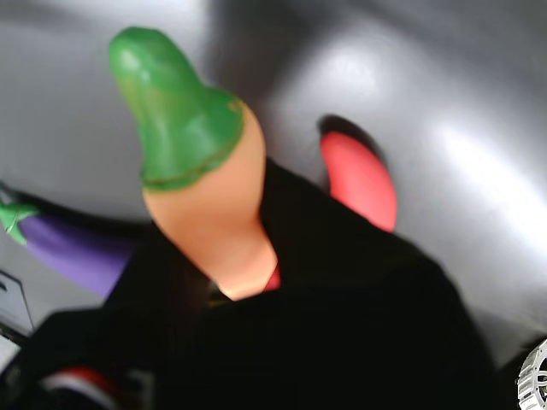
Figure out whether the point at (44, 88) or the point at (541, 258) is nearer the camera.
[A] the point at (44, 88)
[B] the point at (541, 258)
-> [A]
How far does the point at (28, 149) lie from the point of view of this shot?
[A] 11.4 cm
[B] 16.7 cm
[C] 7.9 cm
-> [B]
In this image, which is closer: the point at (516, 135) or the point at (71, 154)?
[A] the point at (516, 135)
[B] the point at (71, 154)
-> [A]
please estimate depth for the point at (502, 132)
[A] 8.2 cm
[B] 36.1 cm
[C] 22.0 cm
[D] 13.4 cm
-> [D]
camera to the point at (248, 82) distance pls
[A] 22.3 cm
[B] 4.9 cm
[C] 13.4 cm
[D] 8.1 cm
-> [C]
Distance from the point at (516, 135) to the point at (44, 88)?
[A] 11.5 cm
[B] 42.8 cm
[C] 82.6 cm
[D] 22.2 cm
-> [D]
